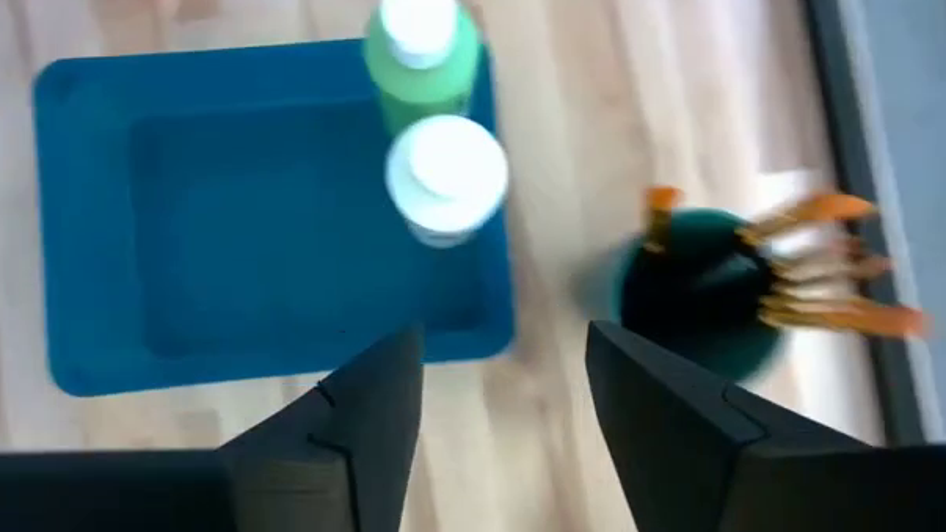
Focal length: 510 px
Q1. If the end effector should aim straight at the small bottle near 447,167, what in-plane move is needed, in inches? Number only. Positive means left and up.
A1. (0.7, 0.8)

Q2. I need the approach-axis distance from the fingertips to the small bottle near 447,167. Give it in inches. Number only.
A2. 3.6

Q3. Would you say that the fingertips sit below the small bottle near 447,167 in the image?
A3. yes

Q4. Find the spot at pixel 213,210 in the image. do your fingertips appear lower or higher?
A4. lower

